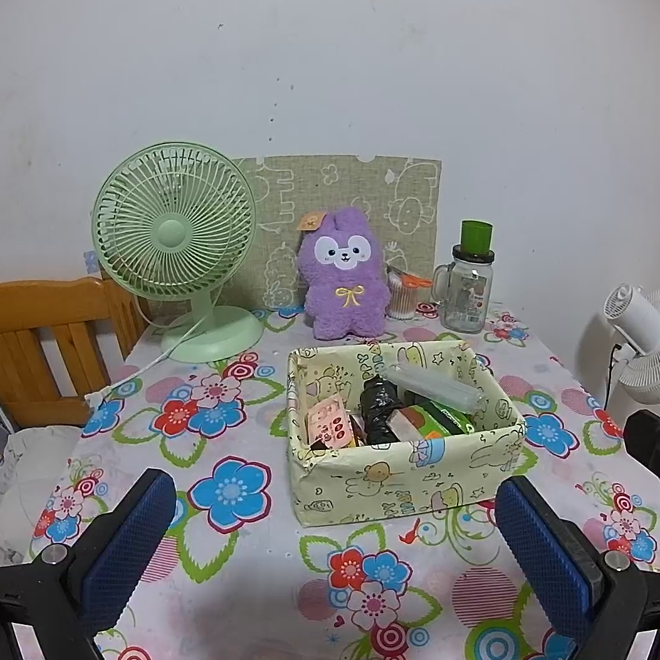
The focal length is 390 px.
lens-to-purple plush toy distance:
0.593 m.
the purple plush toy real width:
0.127 m.
